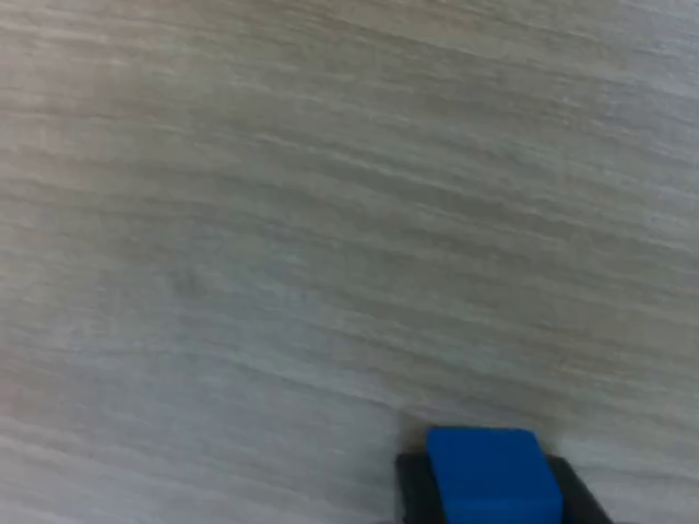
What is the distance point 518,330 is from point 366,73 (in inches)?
2.60

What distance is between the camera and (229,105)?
0.463 feet

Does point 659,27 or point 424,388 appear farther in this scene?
point 424,388

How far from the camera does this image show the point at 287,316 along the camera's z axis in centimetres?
15.6

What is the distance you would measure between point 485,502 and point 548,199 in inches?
2.52

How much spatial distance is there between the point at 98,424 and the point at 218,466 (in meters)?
0.03

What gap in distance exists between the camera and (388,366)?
15.8cm

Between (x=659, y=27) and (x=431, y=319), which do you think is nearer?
(x=659, y=27)

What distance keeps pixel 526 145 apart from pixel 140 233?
0.09 meters

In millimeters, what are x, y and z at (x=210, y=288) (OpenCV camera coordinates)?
(-32, 6, 155)

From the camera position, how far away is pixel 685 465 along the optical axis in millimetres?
159

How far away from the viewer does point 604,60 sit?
132mm

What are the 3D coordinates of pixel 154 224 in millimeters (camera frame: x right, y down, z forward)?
(-44, -9, 151)

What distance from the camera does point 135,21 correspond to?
13.7 centimetres

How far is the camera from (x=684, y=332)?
0.15 meters

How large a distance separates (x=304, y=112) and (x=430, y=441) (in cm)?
8.0

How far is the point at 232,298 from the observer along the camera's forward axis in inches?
6.13

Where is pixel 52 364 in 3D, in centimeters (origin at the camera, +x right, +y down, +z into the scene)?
(-7.3, 2.5, 16.6)

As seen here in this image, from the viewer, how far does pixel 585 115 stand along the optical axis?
135 mm

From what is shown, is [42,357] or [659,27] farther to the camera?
[42,357]

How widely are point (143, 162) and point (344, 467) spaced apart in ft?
0.29
